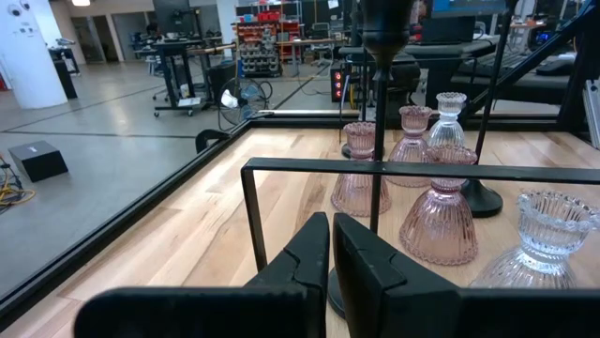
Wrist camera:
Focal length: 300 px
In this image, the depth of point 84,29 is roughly 15ft.
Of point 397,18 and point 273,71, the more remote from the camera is point 273,71.
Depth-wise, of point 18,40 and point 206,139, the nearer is point 206,139.
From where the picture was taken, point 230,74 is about 11ft away.
